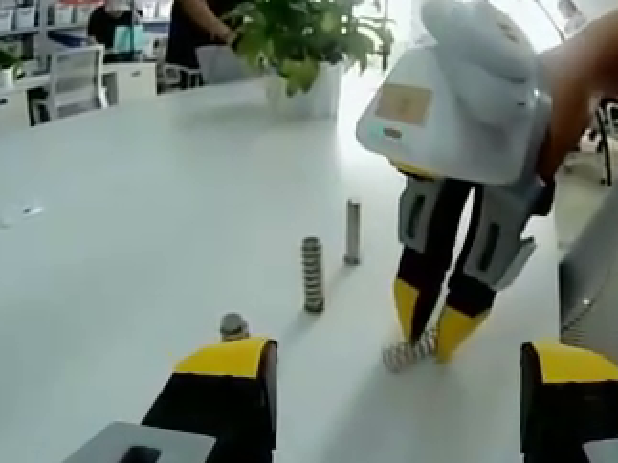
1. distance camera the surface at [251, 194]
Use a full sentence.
The camera sees the surface at [251, 194] at a depth of 51.4 centimeters.
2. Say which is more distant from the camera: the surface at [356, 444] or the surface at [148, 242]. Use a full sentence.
Ranking the surface at [356, 444] and the surface at [148, 242] by depth, the farther comes out as the surface at [148, 242].
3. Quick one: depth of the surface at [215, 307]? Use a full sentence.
In this image, the depth of the surface at [215, 307] is roughly 31.1 centimeters.
